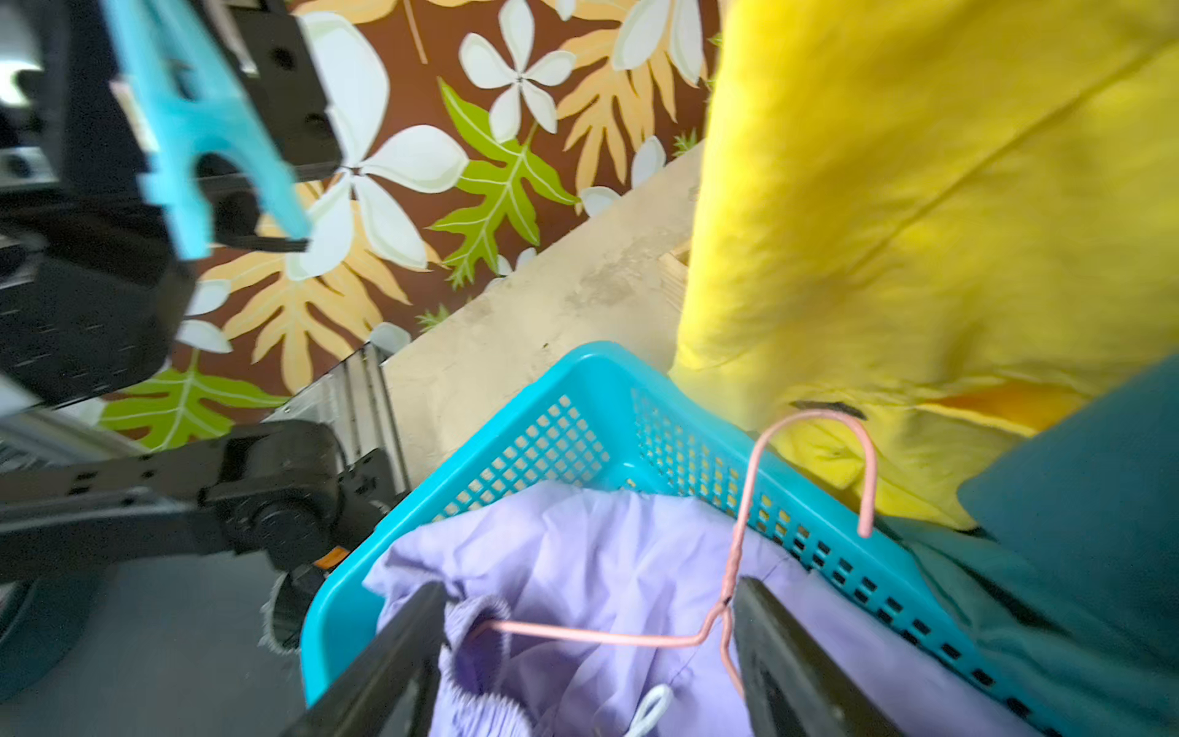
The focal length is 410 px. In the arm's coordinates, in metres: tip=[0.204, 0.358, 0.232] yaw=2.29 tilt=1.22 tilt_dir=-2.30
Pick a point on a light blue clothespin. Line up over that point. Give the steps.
Light blue clothespin: at (191, 147)
Spot straight below the gripper: (693, 700)
Gap right in the picture ≈ -0.049 m
Gap up in the picture ≈ 0.053 m
Picture right, in the arm's axes = (cos(yaw), sin(yaw)) = (cos(2.29), sin(2.29)) = (-0.659, 0.752)
Picture up, in the arm's axes = (-sin(yaw), cos(yaw)) = (-0.752, -0.659)
Move = gap right · picture right + gap up · picture up = -0.049 · (-0.659, 0.752) + 0.053 · (-0.752, -0.659) = (-0.008, -0.072) m
Goal = tip + move = (0.204, 0.358) + (-0.008, -0.072) = (0.196, 0.286) m
Distance to move = √((-0.008)² + (-0.072)²) = 0.072 m
Lined up before the move (within 0.02 m)? 0.072 ≥ 0.02, so no
